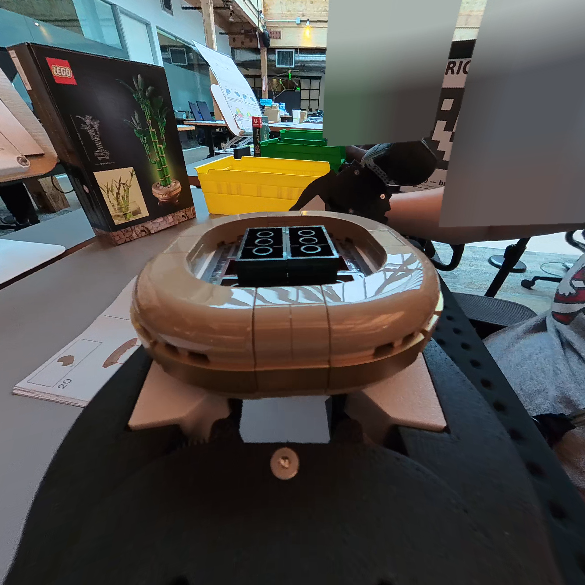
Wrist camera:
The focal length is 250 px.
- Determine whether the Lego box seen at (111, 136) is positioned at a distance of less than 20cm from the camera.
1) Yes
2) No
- 2) No
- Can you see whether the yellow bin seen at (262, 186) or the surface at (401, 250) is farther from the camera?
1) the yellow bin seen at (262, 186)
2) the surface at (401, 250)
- 1) the yellow bin seen at (262, 186)
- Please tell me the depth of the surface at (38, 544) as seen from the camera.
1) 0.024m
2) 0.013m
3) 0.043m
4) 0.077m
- 3) 0.043m
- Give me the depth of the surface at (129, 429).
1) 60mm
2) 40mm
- 1) 60mm
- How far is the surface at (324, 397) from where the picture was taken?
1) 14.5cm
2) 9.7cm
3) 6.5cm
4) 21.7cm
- 4) 21.7cm
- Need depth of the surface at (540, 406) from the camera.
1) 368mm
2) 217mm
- 2) 217mm
